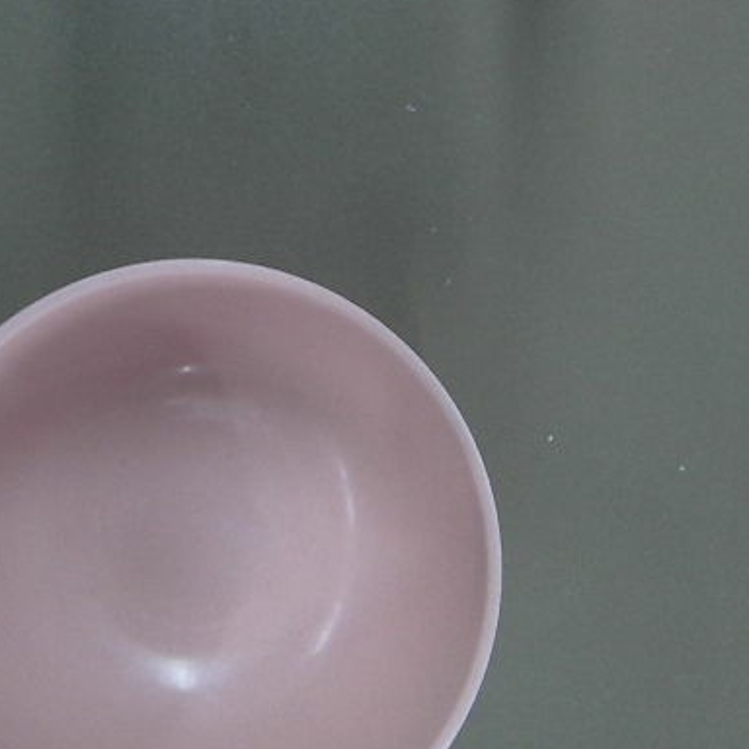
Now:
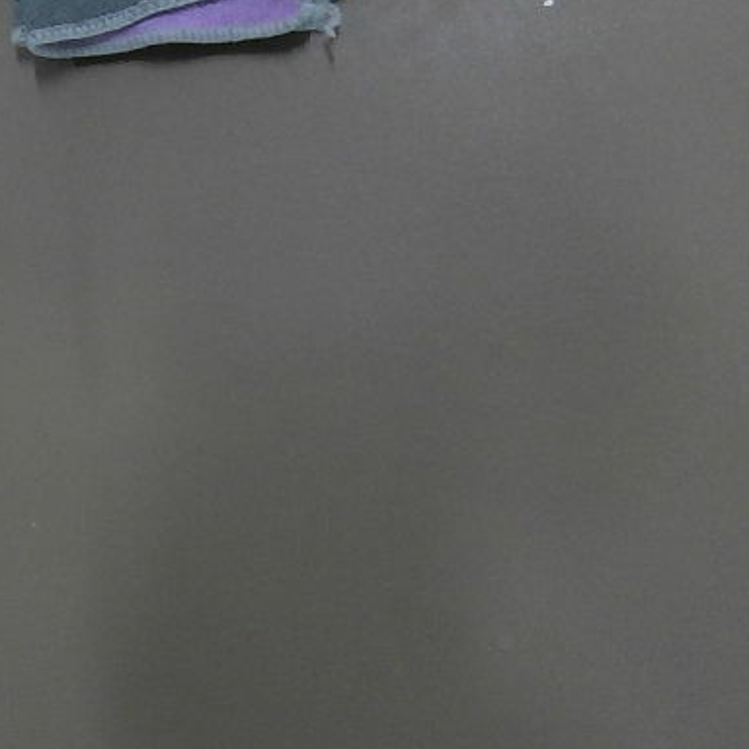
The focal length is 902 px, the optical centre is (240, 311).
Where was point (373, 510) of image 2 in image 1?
out of view
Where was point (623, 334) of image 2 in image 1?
out of view
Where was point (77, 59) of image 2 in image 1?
out of view
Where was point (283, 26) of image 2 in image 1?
out of view
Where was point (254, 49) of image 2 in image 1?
out of view
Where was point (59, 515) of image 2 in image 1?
out of view
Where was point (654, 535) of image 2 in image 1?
out of view
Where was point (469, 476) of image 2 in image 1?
out of view
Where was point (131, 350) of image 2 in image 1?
out of view
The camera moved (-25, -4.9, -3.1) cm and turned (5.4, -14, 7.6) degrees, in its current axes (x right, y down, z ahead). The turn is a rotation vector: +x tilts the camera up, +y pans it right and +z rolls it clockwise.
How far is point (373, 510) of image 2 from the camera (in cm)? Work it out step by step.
In image 1: out of view, so can't triangulate
Depth by eye: about 30.5 cm
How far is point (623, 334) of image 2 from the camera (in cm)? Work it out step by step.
In image 1: out of view, so can't triangulate
Depth by eye: about 29.6 cm
